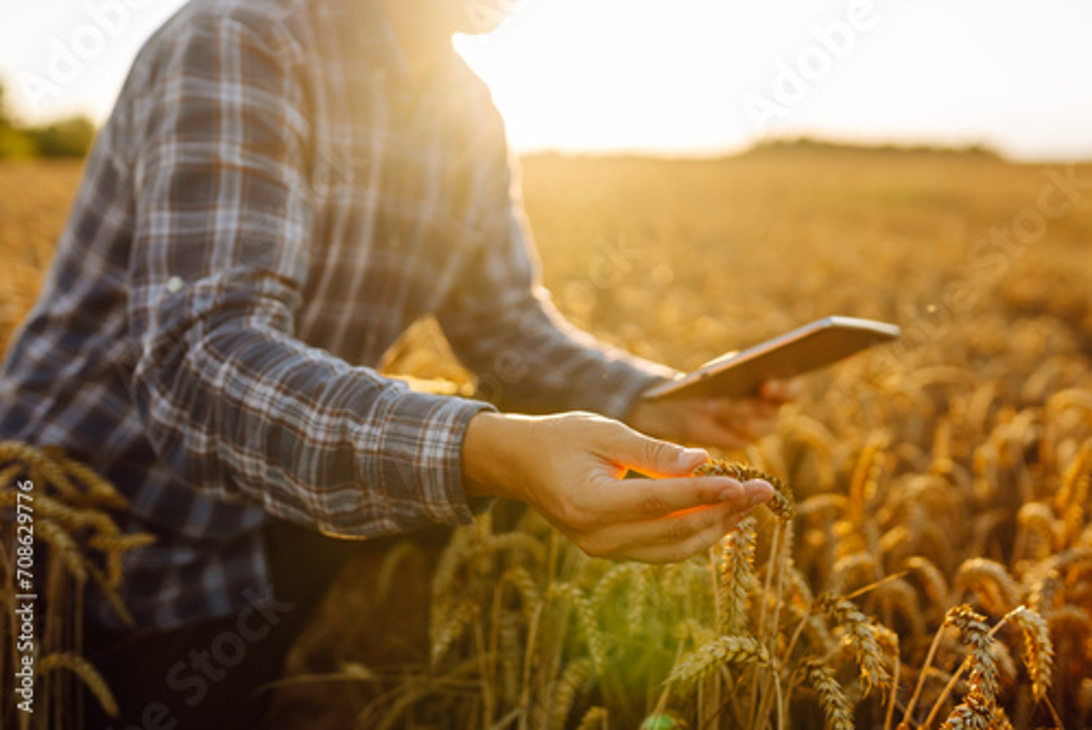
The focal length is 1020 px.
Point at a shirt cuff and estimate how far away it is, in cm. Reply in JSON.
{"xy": [418, 462], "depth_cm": 62.4}
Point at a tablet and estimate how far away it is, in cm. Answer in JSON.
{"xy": [778, 359], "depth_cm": 82.6}
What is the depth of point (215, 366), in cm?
68.1
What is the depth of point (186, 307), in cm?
70.6
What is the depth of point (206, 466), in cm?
70.2
